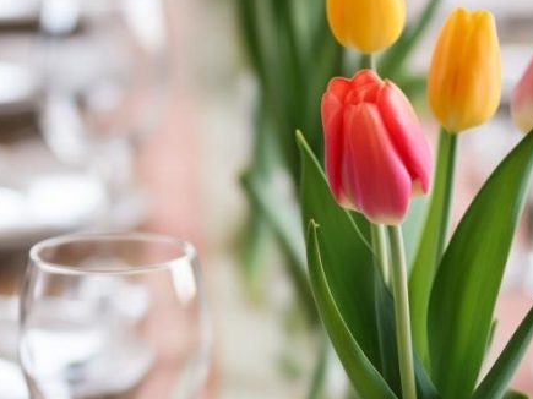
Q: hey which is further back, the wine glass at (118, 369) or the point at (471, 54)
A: wine glass at (118, 369)
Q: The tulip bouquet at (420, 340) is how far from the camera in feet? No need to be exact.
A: 4
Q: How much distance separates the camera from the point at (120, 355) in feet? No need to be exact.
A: 5
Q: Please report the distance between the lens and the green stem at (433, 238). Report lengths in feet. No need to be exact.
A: 4
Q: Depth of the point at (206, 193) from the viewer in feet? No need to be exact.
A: 8
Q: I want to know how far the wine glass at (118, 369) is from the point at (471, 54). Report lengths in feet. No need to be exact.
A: 1
